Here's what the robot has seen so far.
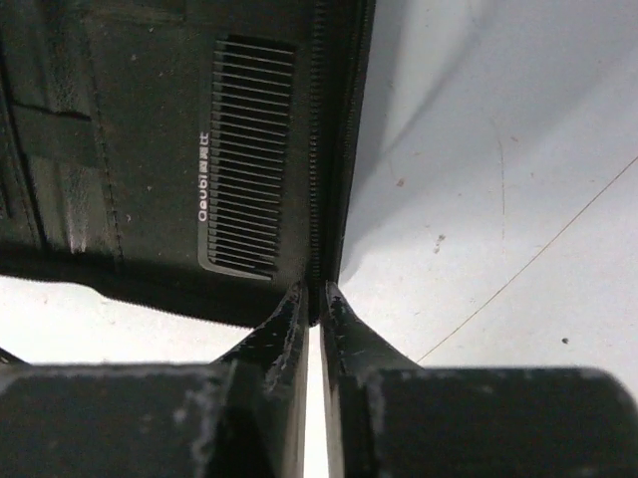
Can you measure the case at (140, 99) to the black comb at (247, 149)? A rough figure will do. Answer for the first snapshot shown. 38 millimetres
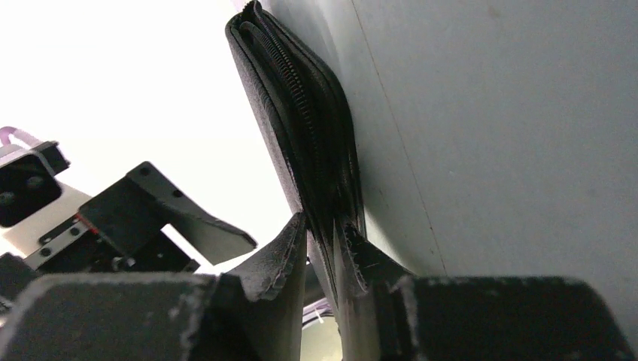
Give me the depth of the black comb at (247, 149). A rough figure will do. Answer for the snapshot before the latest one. 137 millimetres
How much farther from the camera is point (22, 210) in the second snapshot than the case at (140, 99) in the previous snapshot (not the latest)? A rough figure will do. 79 millimetres
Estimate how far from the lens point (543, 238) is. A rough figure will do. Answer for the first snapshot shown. 145 millimetres
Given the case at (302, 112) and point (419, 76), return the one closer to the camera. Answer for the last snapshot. Point (419, 76)
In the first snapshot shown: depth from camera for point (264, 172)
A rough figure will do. 139 millimetres
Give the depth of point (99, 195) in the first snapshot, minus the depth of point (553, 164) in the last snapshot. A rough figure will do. 116 millimetres
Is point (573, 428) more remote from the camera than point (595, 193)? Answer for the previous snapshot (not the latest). No
